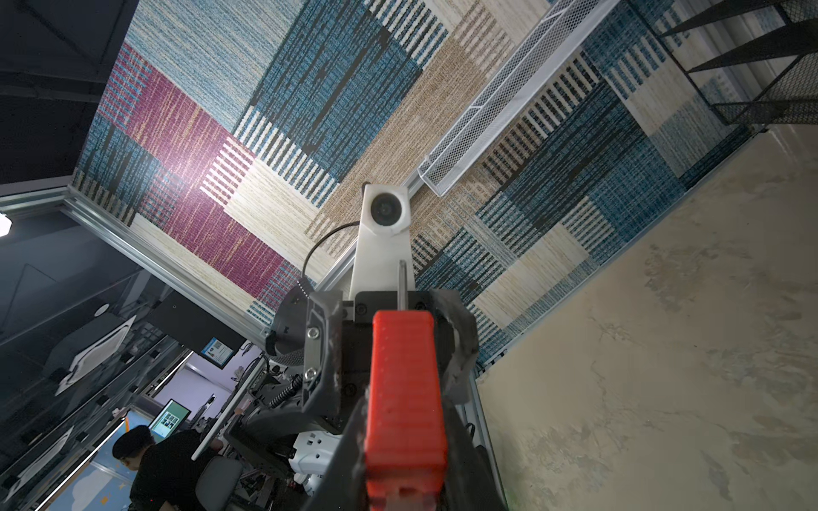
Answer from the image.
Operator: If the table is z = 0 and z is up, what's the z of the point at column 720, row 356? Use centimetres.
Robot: 0 cm
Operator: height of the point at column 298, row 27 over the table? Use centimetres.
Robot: 70 cm
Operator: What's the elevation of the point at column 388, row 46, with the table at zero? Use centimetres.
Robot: 57 cm
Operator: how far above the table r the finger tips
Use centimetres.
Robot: 39 cm
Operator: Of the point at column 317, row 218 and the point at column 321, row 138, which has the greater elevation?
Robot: the point at column 321, row 138
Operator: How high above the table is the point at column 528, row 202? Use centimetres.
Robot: 18 cm
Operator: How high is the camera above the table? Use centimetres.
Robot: 45 cm
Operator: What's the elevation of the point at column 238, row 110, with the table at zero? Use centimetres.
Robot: 72 cm
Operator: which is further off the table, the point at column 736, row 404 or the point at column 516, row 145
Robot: the point at column 516, row 145
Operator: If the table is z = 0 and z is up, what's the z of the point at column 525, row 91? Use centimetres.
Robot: 35 cm
